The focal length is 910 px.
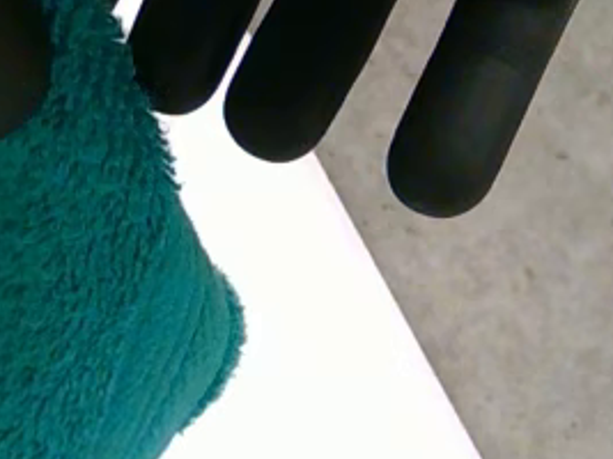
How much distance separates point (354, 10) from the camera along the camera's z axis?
133 millimetres

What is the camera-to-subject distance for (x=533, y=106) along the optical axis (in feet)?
1.970

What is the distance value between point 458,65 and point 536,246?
495mm

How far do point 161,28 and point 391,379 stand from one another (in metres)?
0.437

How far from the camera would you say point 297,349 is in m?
0.455

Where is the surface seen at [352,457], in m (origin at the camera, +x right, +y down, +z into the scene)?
(0.020, 0.109, 0.446)

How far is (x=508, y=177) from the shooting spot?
1.993 ft

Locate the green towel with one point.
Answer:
[12,402]

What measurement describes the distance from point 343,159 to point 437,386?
6.50 inches

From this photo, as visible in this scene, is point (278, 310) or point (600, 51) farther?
point (600, 51)

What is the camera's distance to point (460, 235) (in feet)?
2.033

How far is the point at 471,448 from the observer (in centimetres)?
61.0

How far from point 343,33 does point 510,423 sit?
0.517 m

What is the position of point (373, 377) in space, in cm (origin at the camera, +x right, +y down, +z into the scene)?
(3.5, 8.2, 52.3)

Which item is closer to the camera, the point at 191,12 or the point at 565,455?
the point at 191,12

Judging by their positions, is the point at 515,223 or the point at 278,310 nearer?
the point at 278,310

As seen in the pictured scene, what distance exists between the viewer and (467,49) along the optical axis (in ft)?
0.408

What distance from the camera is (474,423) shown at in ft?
2.028
